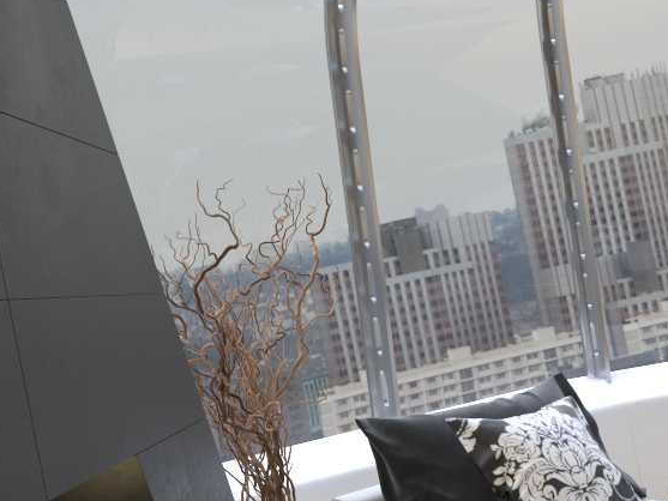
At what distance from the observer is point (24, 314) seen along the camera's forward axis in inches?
94.1

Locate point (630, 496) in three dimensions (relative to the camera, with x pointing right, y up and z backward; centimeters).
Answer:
(109, -91, -384)

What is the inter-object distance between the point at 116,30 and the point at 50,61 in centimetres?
218

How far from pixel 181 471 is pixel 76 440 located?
805 millimetres

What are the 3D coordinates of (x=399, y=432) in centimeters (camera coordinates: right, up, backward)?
(25, -70, -407)

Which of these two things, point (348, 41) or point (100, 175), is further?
point (348, 41)

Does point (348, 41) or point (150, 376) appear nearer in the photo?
point (150, 376)

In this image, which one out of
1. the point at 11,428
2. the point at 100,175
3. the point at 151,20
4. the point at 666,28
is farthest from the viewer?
the point at 666,28

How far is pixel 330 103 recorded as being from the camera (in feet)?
17.7

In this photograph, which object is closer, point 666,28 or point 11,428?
point 11,428

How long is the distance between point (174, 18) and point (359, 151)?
3.53ft

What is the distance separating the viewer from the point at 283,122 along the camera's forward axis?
211 inches

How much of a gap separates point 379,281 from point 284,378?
2.47ft

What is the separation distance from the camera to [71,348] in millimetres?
2616

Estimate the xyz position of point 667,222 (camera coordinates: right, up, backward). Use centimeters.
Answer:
(184, 16, -574)

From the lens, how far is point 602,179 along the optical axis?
5769 millimetres

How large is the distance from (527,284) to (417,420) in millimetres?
1988

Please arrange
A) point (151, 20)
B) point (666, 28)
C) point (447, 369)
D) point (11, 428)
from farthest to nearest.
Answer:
point (447, 369) > point (666, 28) > point (151, 20) > point (11, 428)

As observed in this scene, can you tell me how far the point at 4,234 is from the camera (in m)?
2.38

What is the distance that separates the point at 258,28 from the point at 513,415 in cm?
228

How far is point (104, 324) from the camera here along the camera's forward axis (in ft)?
9.47

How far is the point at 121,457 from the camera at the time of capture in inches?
110

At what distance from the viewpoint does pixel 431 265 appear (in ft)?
18.7
